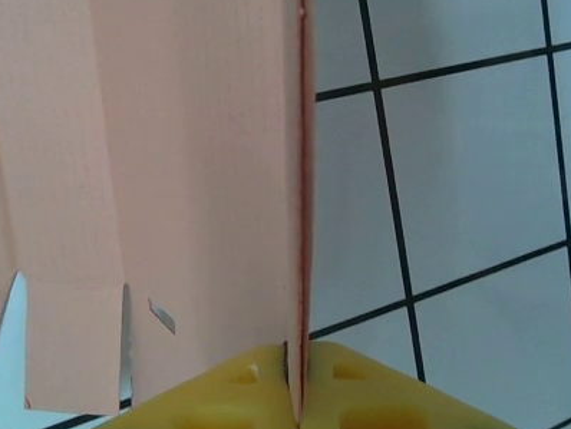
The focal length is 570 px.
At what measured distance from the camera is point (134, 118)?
0.631 ft

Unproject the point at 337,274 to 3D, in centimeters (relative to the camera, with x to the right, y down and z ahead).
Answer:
(2.3, 2.6, 24.8)

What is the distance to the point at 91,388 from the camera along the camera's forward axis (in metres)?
0.217

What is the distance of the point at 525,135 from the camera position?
27.5 centimetres

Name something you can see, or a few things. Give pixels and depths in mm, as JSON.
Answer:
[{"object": "box", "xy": [112, 76], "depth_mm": 192}]

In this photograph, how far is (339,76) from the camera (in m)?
0.234

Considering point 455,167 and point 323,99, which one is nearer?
point 323,99

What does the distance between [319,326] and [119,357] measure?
0.083 m

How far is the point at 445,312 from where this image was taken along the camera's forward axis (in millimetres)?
274

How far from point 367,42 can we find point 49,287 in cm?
15.9

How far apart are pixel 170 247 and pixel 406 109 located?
12.1 centimetres

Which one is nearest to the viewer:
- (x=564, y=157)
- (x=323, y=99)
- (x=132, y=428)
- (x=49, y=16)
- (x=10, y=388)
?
(x=132, y=428)

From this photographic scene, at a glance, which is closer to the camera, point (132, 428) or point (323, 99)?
point (132, 428)

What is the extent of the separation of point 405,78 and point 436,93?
1.8cm

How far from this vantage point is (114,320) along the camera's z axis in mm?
214

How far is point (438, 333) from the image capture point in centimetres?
27.4

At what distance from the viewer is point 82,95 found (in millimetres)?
194

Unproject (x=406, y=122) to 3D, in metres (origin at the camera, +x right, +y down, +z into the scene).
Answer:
(0.054, -0.041, 0.250)
